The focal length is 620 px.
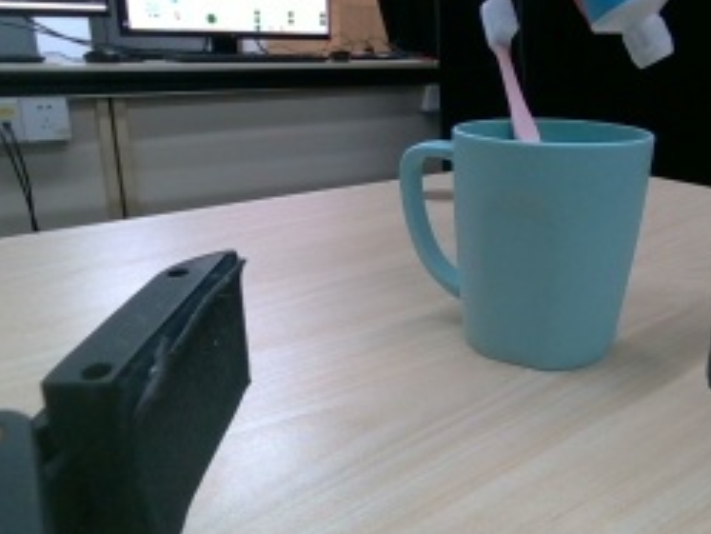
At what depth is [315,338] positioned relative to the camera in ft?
1.006

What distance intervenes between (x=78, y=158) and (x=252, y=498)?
1323mm

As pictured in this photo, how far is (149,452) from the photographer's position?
70mm

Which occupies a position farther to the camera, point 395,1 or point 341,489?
point 395,1

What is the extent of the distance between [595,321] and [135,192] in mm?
1359

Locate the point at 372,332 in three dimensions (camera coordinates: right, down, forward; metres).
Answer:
(0.009, 0.032, 0.309)

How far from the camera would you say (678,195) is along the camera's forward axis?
56.5 centimetres

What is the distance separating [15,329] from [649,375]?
303 millimetres

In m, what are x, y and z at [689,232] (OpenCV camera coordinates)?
(0.258, -0.026, 0.453)

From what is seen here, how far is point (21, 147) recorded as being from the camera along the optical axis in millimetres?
1290

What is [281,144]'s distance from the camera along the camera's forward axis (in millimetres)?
1626

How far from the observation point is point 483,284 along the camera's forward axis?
0.881 feet

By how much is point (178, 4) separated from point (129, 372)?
179.4 cm

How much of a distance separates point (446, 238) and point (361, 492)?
0.277m

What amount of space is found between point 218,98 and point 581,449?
142.0cm

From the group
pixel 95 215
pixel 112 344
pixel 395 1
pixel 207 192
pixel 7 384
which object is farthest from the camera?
pixel 395 1

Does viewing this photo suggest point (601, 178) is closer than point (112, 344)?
No

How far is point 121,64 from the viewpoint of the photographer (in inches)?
49.79

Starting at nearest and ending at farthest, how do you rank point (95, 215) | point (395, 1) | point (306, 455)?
point (306, 455) < point (95, 215) < point (395, 1)

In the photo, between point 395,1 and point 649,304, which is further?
point 395,1

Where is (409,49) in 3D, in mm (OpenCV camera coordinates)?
(188, -740, 2073)

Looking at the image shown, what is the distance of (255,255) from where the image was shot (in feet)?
1.404

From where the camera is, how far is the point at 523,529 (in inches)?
7.14
